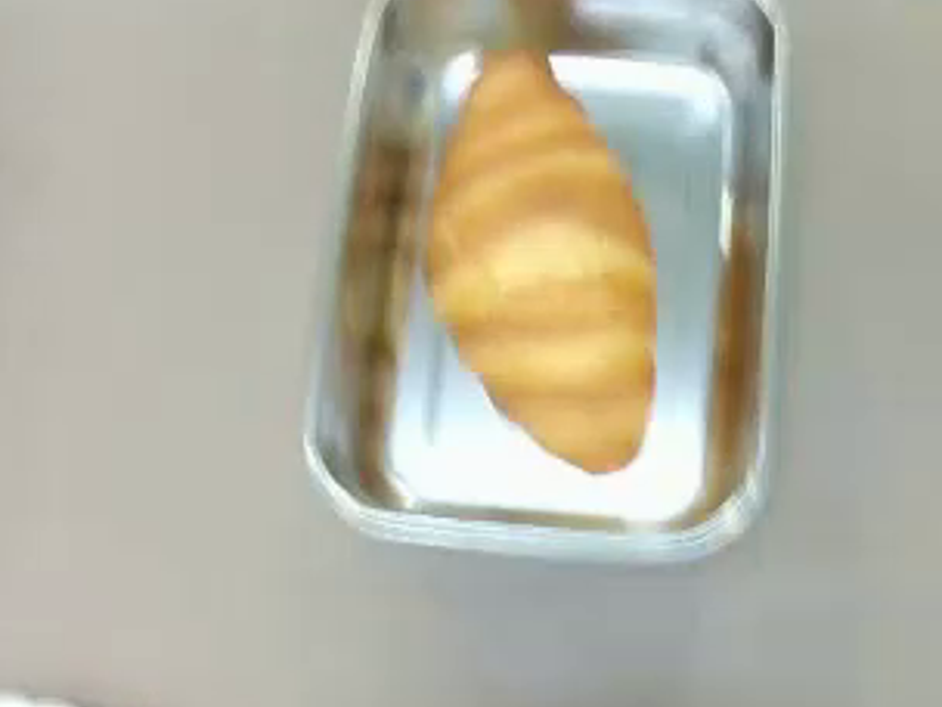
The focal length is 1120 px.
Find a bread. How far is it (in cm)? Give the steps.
Position in the image: (540, 258)
Edge pixels: (429, 263), (652, 263)
Size in pixels = 652 - 429 = 223 px
Physical size ≈ 6.6 cm
Distance from the camera = focal length * physical size / size in pixels = 1120 * 6.6 / 223 = 33.1 cm
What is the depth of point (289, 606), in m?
0.347
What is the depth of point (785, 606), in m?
0.348
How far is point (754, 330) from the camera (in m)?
0.319
